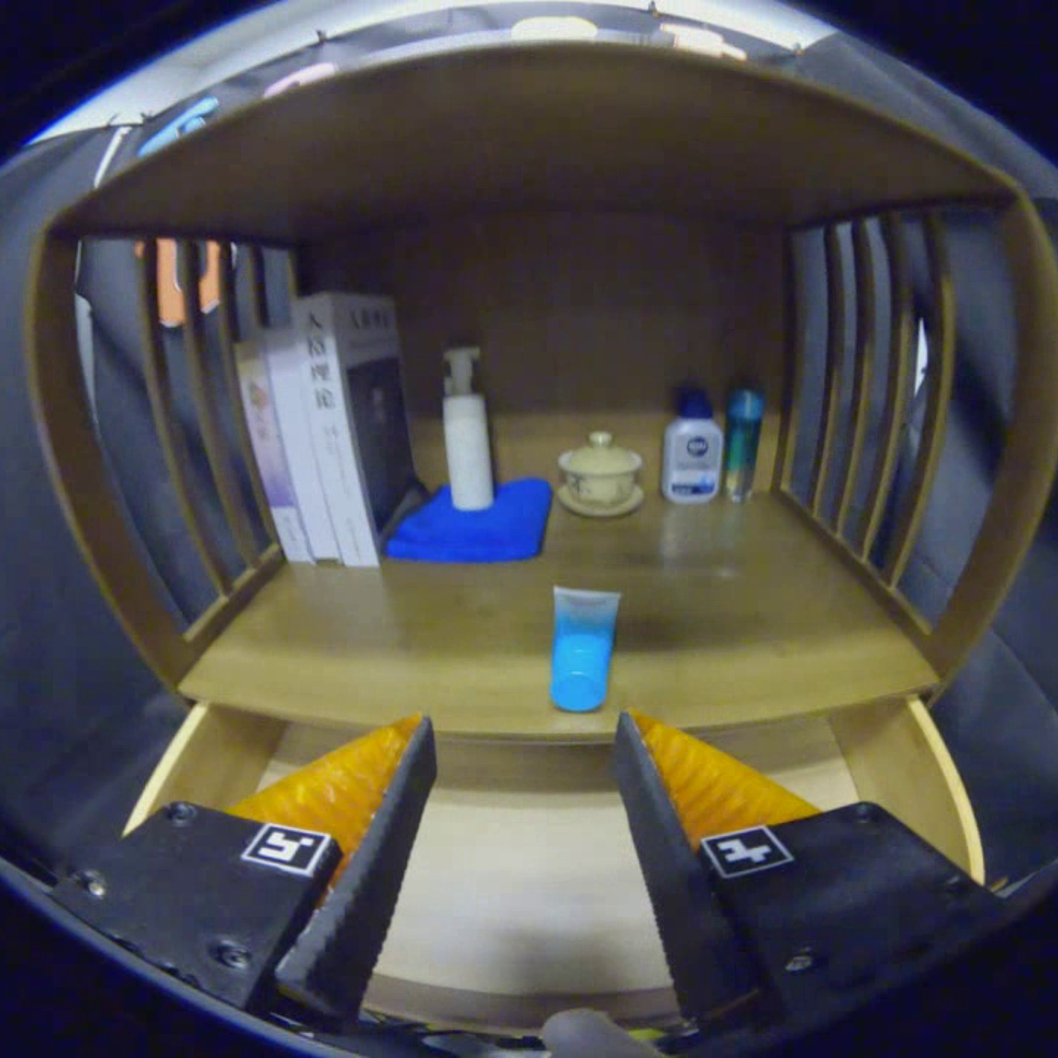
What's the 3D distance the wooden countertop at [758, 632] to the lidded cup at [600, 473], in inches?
9.0 in or so.
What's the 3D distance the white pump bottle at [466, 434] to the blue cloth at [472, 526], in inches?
4.4 in or so.
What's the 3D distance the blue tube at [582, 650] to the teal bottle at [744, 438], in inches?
14.0 in or so.
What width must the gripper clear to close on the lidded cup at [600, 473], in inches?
About 3.1 in, judging by the image.
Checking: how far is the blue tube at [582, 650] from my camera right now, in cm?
25.5 cm.
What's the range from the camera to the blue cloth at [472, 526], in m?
It's roughly 0.434 m from the lens.
